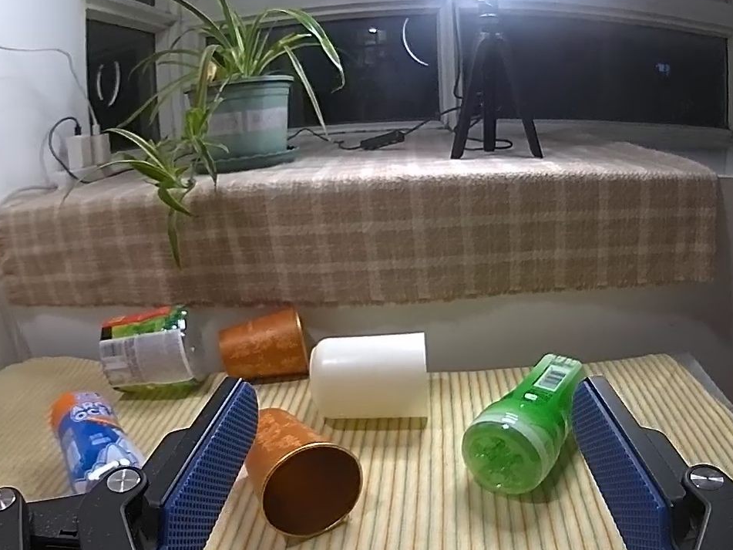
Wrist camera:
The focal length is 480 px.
If you trim the photo inward from its right edge, which gets cut off first, the green bottle seen at (511, 447) or the white cup seen at (357, 376)? -> the green bottle
Rotate the picture 90 degrees clockwise: which edge, bottom or top, is the green bottle seen at (511, 447) now closer to? -> bottom
If the screen darkens row by row starting at the bottom, which of the green bottle seen at (511, 447) or the orange cup seen at (263, 349) goes dark first? -> the green bottle
